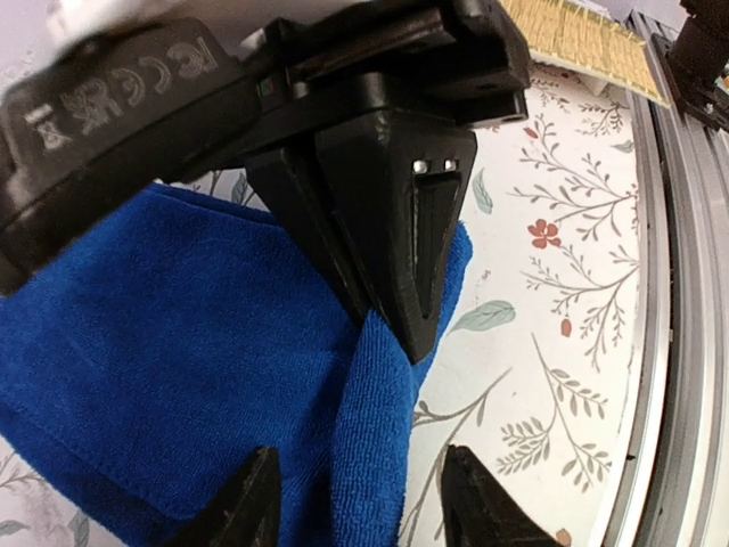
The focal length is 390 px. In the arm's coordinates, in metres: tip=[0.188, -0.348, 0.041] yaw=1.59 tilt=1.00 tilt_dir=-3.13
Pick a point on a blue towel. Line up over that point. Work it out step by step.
Blue towel: pixel (183, 344)
Spot straight below the gripper: (362, 464)
Offset right in the image ≈ -0.068 m
Offset up in the image ≈ 0.041 m
Image right, in the arm's axes = (cos(yaw), sin(yaw)) = (cos(1.59), sin(1.59)) = (-0.019, 1.000)
Image up, in the arm's axes = (-sin(yaw), cos(yaw)) = (-1.000, -0.019)
Move = offset right × image right + offset up × image up = -0.068 × (-0.019, 1.000) + 0.041 × (-1.000, -0.019) = (-0.040, -0.069) m
New position = tip + move = (0.188, -0.348) + (-0.040, -0.069) = (0.148, -0.417) m
Distance to move = √((-0.040)² + (-0.069)²) = 0.080 m
Already lined up (within 0.02 m)? 0.080 ≥ 0.02, so no
